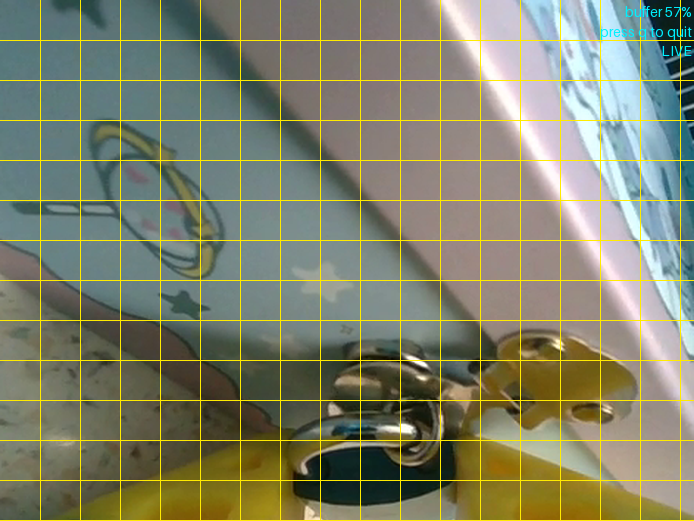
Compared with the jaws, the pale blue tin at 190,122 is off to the left.
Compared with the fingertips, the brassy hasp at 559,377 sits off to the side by 2.2 centimeters to the right.
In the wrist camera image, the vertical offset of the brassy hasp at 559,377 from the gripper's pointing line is 2.9 centimeters up.
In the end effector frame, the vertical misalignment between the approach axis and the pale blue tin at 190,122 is 6.0 centimeters up.
